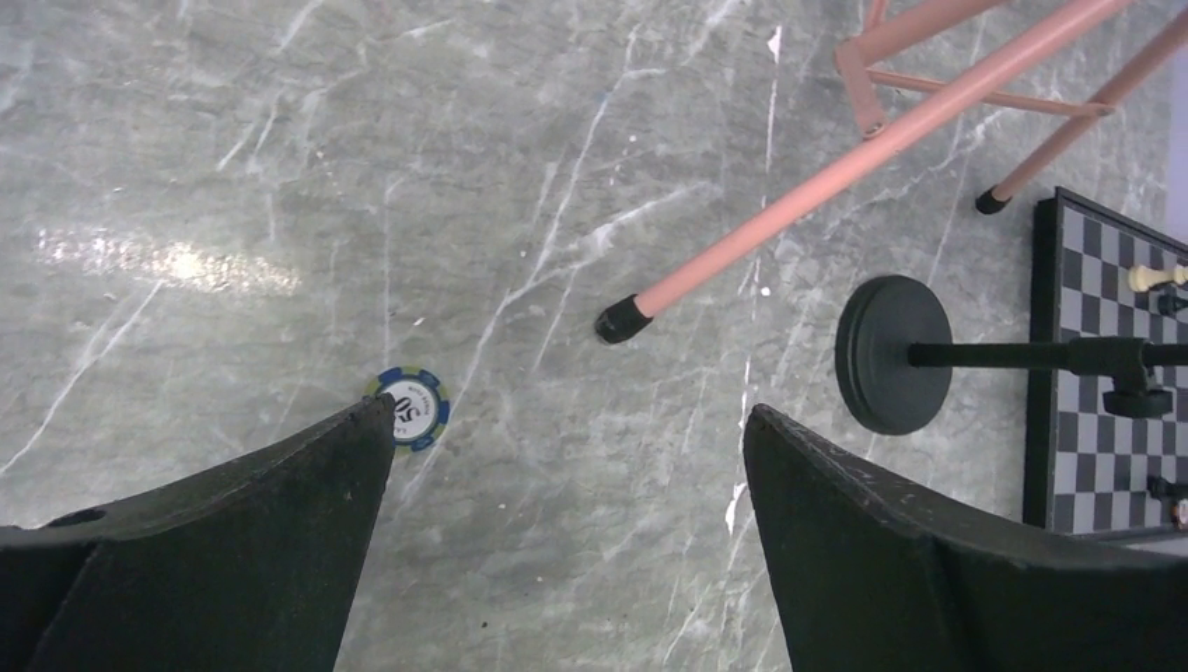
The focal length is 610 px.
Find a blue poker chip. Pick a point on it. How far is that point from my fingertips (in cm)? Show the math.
Where the fingertips would meet: pixel (567, 411), depth ≈ 14.9 cm
Blue poker chip: pixel (409, 384), depth ≈ 27.6 cm
Forward = object depth − fingertip depth = 27.6 − 14.9 = 12.7 cm
Right of the fingertips ≈ -7.7 cm
Down from the fingertips ≈ 0.3 cm
Distance = √(forward² + right² + down²) = √(12.7² + (-7.7)² + 0.3²) = 14.9 cm
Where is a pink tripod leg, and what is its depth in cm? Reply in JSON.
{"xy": [744, 238], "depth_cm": 27.7}
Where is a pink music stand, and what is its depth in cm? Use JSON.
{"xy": [888, 35], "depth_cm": 33.3}
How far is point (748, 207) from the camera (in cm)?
37.7
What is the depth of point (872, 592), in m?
0.08
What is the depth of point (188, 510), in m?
0.08
